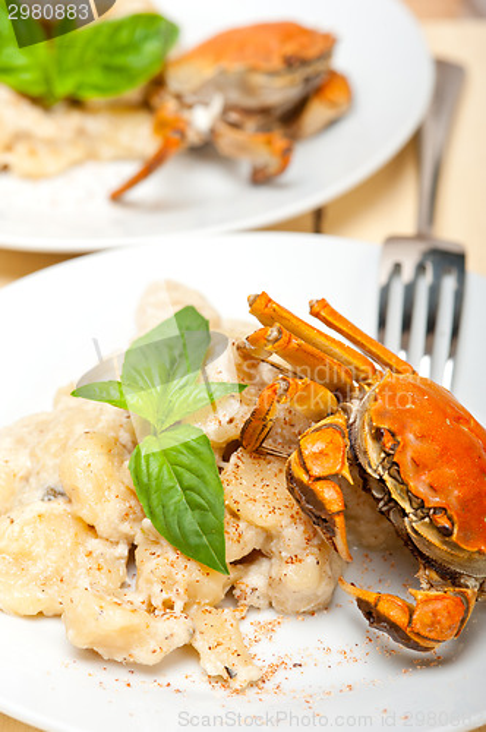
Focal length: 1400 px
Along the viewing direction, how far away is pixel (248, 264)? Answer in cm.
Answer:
Somewhere near 48.1 centimetres.
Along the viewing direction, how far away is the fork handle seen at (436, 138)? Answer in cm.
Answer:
Somewhere near 58.5 centimetres.
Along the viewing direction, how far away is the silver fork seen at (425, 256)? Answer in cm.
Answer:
Somewhere near 48.8 centimetres.
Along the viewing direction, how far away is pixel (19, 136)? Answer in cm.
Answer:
Somewhere near 55.7 centimetres.
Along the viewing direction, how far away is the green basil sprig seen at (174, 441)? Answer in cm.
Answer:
Somewhere near 39.4 centimetres.
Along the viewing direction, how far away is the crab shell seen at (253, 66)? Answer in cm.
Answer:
Somewhere near 55.0 centimetres.
